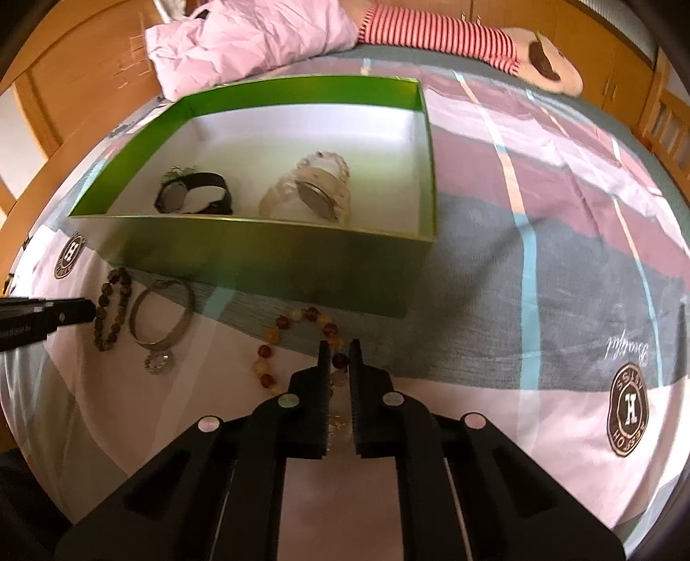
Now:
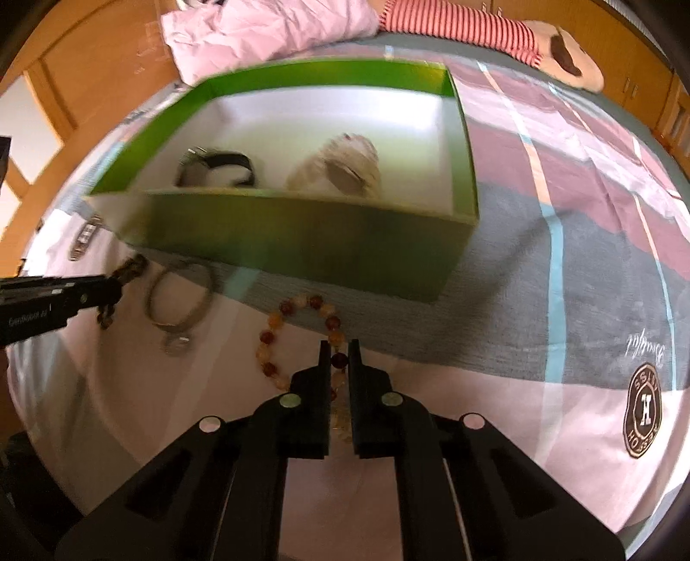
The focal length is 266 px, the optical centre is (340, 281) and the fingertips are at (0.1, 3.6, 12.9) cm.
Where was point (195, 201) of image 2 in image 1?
[172, 224]
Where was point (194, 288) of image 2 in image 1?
[174, 308]
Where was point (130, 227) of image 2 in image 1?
[111, 248]
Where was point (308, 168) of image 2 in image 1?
[280, 188]
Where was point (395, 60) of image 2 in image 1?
[371, 75]
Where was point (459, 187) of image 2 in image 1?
[424, 204]
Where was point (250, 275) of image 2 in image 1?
[227, 295]
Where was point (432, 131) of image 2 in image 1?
[405, 147]
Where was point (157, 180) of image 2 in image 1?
[138, 199]
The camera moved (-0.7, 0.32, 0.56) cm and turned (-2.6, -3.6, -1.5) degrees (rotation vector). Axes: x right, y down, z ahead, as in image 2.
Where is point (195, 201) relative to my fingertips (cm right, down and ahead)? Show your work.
In image 1: (172, 224)
Lens distortion: too large to triangulate
Depth ≈ 11.2 cm
Right of the camera ≈ -7.1 cm
Down from the camera ≈ -3.9 cm
Offset = (right, down, depth) - fingertips = (-7.1, -3.9, 11.2) - (0.1, 3.6, 12.9) = (-7.2, -7.5, -1.7) cm
Would closing now pinch that exact spot? no
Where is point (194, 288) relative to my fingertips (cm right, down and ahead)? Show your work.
In image 1: (174, 308)
Lens distortion: too large to triangulate
Depth ≈ 16.7 cm
Right of the camera ≈ -10.3 cm
Down from the camera ≈ 0.5 cm
Offset = (right, down, depth) - fingertips = (-10.3, 0.5, 16.7) - (0.1, 3.6, 12.9) = (-10.4, -3.1, 3.8) cm
Would closing now pinch that exact spot? no
